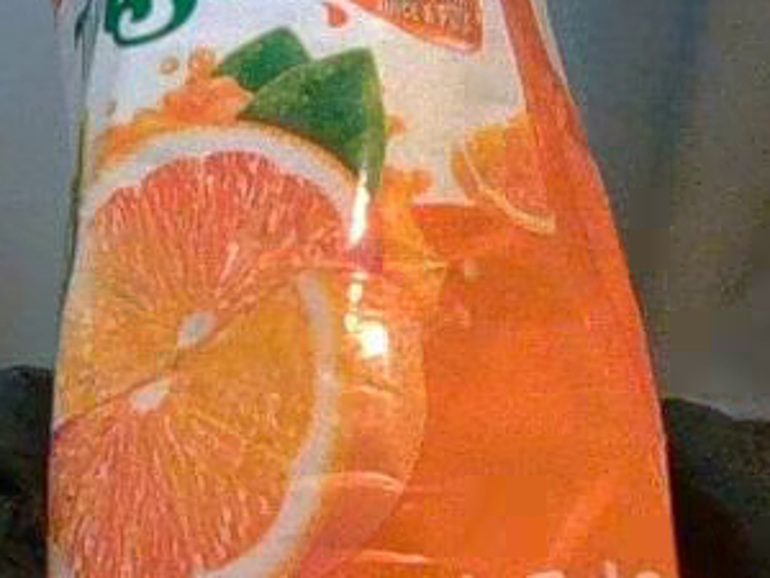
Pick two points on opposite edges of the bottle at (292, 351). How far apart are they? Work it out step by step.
Physical size ≈ 4.2 cm
Endpoints: (57, 353), (648, 350)
Apparent size = √((648 - 57)² + (353 - 350)²) = 591 px
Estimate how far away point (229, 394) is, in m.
0.067
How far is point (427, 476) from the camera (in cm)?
6.4
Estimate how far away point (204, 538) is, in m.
0.064
